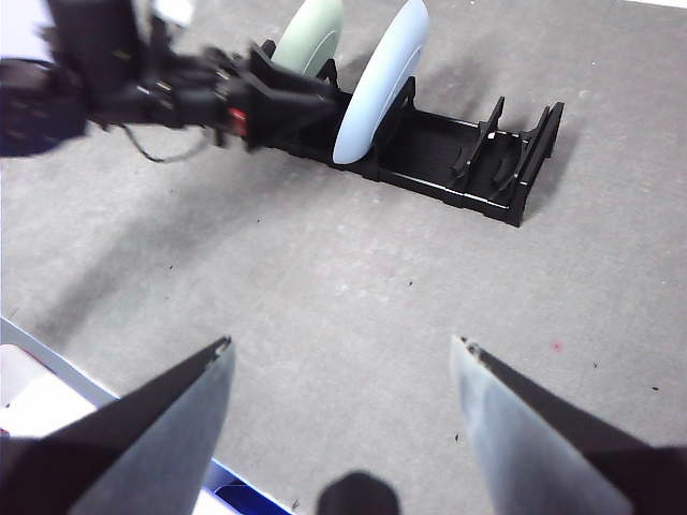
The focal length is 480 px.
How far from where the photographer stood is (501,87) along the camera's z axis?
0.655 m

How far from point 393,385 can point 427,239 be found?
0.569 feet

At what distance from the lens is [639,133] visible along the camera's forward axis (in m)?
0.578

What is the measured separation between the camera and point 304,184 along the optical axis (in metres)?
0.635

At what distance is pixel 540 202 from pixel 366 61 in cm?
34.6

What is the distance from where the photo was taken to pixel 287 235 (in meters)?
0.599

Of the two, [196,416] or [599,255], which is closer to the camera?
[196,416]

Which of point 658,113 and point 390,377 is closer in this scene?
point 390,377

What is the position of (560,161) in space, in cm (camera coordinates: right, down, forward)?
(24.9, -11.3, 58.0)

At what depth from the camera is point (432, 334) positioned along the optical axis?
50.7 centimetres

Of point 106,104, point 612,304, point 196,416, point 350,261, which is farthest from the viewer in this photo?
point 350,261

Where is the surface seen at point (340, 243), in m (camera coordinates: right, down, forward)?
(-0.014, -0.015, 0.581)

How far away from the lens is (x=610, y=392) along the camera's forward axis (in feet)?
1.473

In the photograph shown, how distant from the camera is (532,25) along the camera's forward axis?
700 millimetres

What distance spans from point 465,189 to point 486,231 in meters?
0.054

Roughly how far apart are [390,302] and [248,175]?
27.5 centimetres

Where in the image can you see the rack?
(472, 161)

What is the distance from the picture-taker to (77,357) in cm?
56.8
